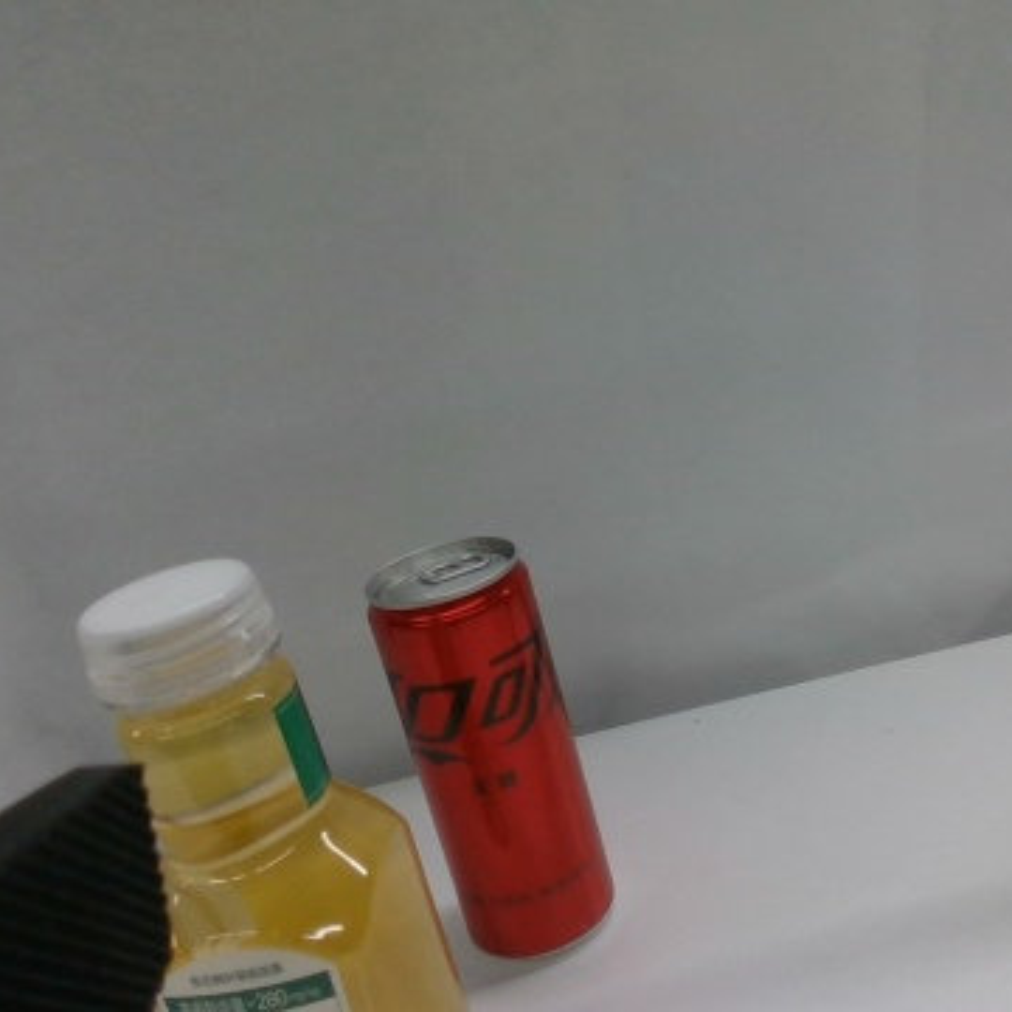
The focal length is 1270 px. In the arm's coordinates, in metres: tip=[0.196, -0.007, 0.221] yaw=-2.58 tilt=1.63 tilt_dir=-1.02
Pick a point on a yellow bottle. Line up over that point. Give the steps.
Yellow bottle: at (274, 847)
Going straight down, the gripper lands: below the picture
Offset right in the picture ≈ -0.107 m
Offset up in the picture ≈ 0.150 m
Picture right, in the arm's axes = (cos(yaw), sin(yaw)) = (cos(-2.58), sin(-2.58)) = (-0.846, -0.533)
Picture up, in the arm's axes = (-sin(yaw), cos(yaw)) = (0.533, -0.846)
Move = offset right * picture right + offset up * picture up = -0.107 * (-0.846, -0.533) + 0.150 * (0.533, -0.846) = (0.170, -0.070) m
New position = tip + move = (0.196, -0.007) + (0.170, -0.070) = (0.366, -0.077) m
Length of the move = sqrt(0.170^2 + (-0.070)^2) = 0.184 m
Lined up before the move (within 0.02 m)? 0.184 >= 0.02, so no
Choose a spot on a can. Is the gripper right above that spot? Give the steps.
Can: at (493, 743)
Going straight down, the gripper lands: below the picture
Offset right in the picture ≈ -0.084 m
Offset up in the picture ≈ 0.284 m
Picture right, in the arm's axes = (cos(yaw), sin(yaw)) = (cos(-2.58), sin(-2.58)) = (-0.846, -0.533)
Picture up, in the arm's axes = (-sin(yaw), cos(yaw)) = (0.533, -0.846)
Move = offset right * picture right + offset up * picture up = -0.084 * (-0.846, -0.533) + 0.284 * (0.533, -0.846) = (0.222, -0.195) m
New position = tip + move = (0.196, -0.007) + (0.222, -0.195) = (0.418, -0.202) m
Length of the move = sqrt(0.222^2 + (-0.195)^2) = 0.295 m
Lined up (within 0.02 m)? 0.295 >= 0.02, so no
